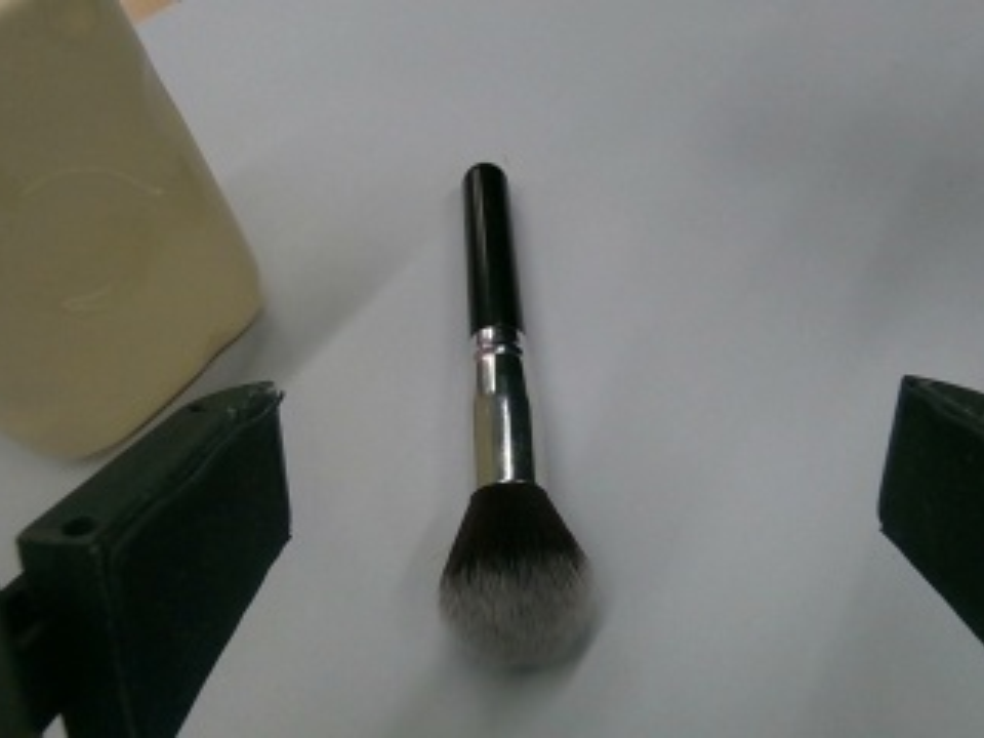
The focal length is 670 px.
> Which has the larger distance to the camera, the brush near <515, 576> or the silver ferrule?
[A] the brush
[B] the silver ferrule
[B]
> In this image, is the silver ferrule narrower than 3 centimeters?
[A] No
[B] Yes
[B]
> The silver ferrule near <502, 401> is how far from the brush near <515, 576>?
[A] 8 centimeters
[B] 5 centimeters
[B]
